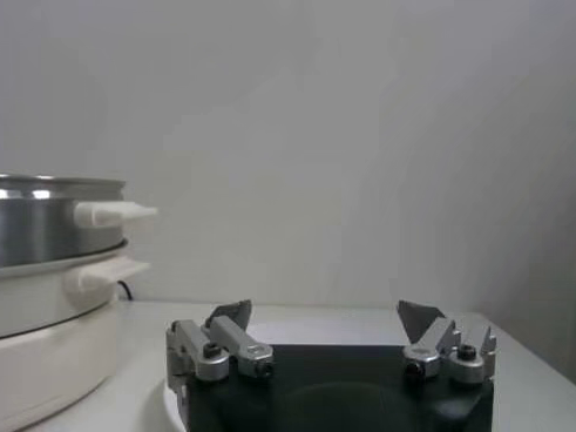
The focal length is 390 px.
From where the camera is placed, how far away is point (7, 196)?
0.31m

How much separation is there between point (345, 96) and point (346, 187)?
0.16 metres

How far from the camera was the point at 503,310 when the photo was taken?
701 mm

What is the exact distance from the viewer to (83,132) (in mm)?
739

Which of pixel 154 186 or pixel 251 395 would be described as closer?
pixel 251 395

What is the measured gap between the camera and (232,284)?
73.3 centimetres

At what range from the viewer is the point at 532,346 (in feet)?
2.31

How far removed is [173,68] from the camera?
717 mm

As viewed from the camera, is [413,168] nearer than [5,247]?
No

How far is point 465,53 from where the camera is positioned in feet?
2.21

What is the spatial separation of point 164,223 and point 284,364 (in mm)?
627

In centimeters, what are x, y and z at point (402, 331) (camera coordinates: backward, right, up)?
(-58.8, 18.0, -18.0)

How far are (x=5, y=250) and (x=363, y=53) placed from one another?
610 millimetres

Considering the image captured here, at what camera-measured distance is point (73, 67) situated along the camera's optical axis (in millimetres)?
734

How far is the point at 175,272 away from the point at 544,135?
28.84 inches

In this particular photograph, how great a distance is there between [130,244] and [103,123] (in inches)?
9.11

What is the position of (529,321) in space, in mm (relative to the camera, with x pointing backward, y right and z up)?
(-699, 458, -199)

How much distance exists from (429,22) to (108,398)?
744 mm

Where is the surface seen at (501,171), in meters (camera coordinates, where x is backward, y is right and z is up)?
(-0.684, 0.393, 0.081)

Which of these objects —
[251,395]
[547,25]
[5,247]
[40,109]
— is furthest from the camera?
[40,109]

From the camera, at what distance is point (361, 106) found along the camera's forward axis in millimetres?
694

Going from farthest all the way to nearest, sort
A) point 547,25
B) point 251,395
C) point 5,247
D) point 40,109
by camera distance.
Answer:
point 40,109 > point 547,25 > point 5,247 > point 251,395

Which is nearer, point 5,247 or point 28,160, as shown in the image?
point 5,247
